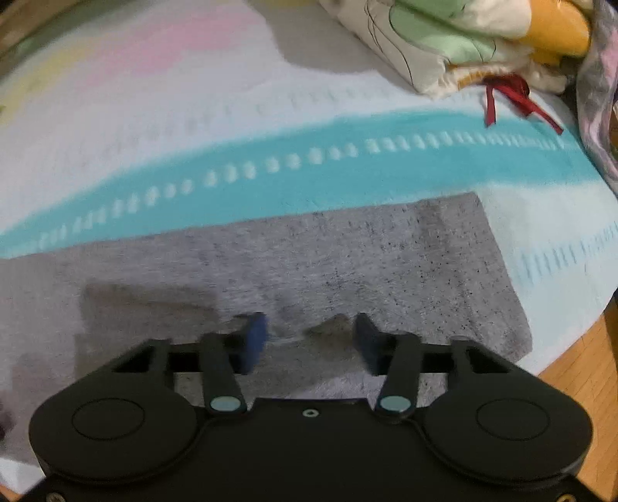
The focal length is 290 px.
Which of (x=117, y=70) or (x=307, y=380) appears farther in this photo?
(x=117, y=70)

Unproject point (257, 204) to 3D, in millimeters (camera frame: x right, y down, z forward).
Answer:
(-42, -41, 211)

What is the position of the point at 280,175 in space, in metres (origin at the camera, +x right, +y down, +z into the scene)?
(-0.027, -0.067, 0.223)

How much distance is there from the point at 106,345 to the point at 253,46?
416mm

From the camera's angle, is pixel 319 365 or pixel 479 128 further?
pixel 479 128

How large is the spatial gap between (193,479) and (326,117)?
28.4 centimetres

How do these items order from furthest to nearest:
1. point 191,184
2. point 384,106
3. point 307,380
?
1. point 384,106
2. point 191,184
3. point 307,380

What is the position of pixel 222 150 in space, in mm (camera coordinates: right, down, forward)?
(-81, -96, 234)

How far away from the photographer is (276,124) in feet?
0.817

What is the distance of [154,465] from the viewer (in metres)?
0.036

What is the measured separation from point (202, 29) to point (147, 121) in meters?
0.292

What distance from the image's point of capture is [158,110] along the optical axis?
265 mm

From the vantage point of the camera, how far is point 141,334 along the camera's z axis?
0.540 feet

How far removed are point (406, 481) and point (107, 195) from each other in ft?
0.943

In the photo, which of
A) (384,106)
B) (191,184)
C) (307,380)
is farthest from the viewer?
(384,106)

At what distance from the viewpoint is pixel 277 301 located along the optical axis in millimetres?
179

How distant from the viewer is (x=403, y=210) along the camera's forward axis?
21.3cm

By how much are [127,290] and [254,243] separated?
0.328ft

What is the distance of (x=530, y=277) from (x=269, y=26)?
0.518 metres

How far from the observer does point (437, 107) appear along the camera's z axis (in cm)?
28.3

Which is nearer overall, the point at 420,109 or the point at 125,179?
the point at 125,179

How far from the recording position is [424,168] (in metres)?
0.237

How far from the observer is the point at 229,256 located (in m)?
0.189
